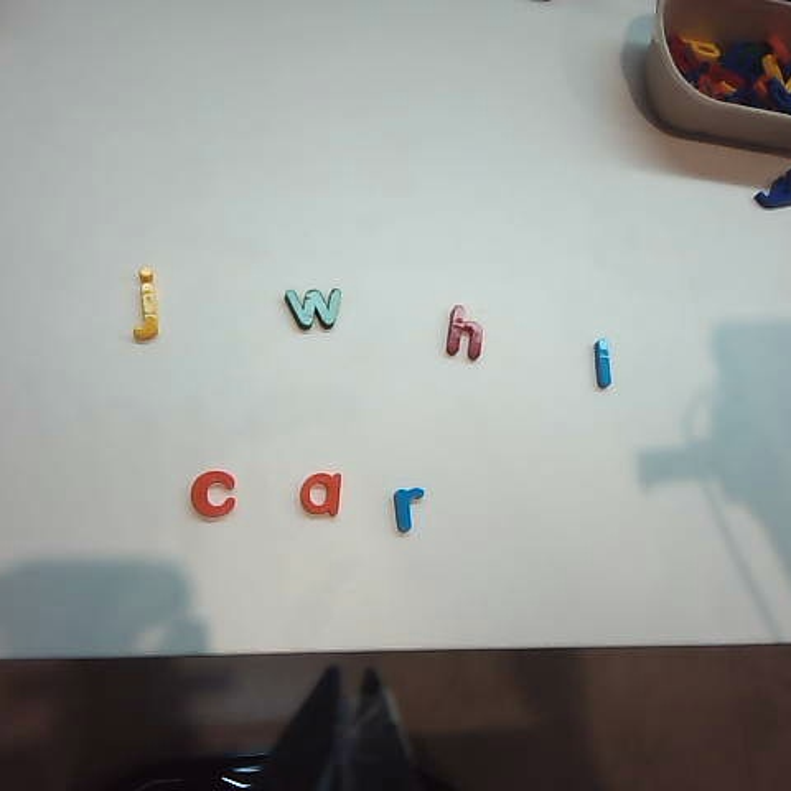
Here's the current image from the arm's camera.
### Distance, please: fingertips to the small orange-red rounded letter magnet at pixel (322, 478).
roughly 32.3 cm

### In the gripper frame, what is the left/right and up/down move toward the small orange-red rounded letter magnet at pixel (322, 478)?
left 4.9 cm, down 16.1 cm

